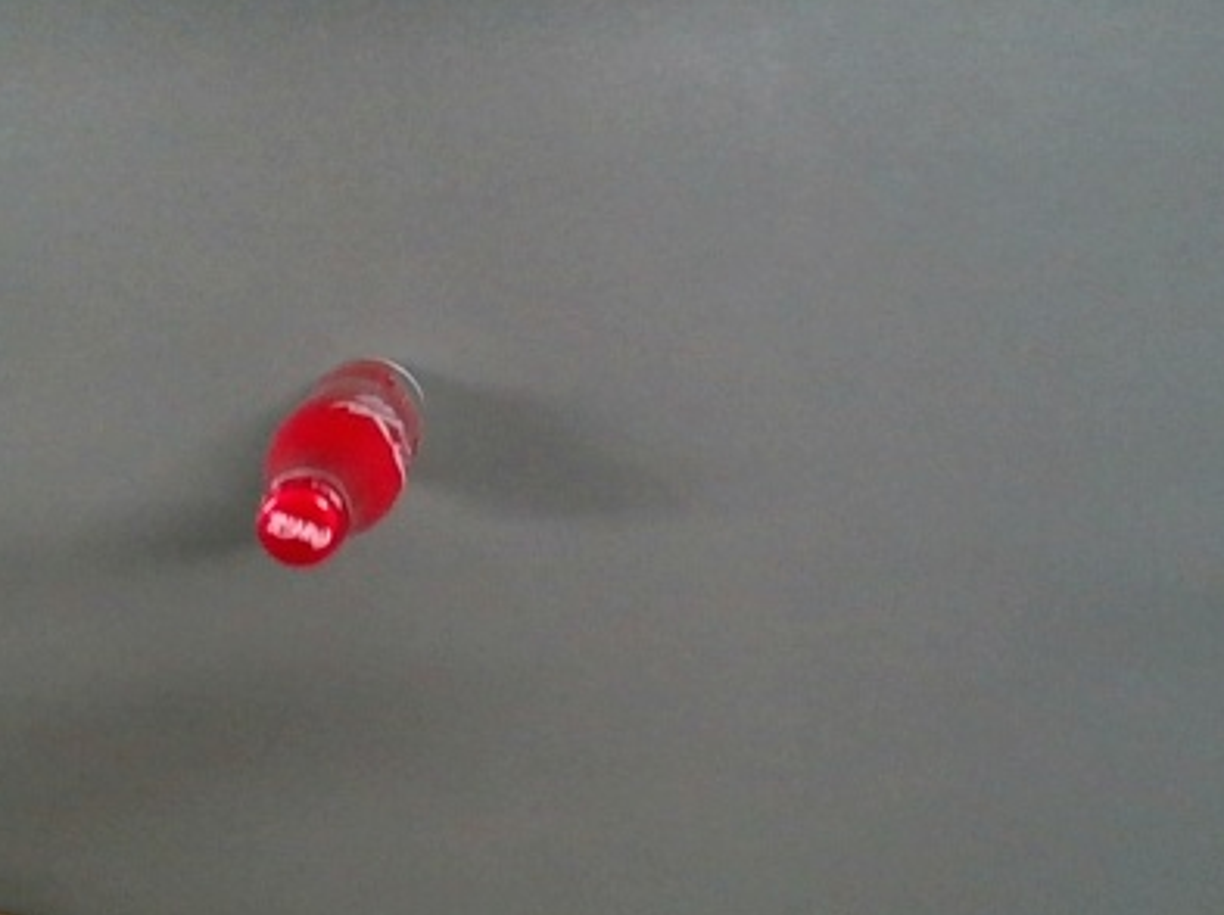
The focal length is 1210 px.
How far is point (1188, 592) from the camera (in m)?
0.580
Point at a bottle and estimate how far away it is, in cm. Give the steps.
Pixel: (337, 462)
Endpoints: (279, 433), (399, 493)
Size in the image = sqrt((399 - 279)^2 + (493 - 433)^2) = 134 px
True size: about 4.8 cm
Depth = focal length * true size / size in the image = 1210 * 4.8 / 134 = 43.3 cm
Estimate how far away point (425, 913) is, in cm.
62.9
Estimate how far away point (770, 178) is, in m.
0.525
